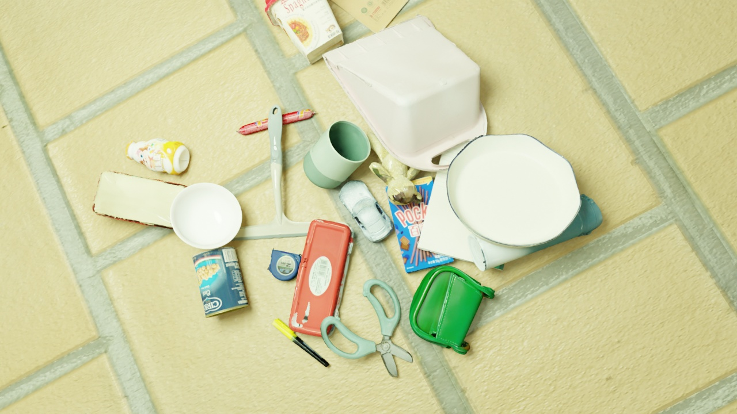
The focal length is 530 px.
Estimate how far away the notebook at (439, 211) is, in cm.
90.8
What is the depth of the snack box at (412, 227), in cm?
92.3
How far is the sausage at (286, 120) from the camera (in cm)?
98.3
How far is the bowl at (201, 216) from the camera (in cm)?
92.6
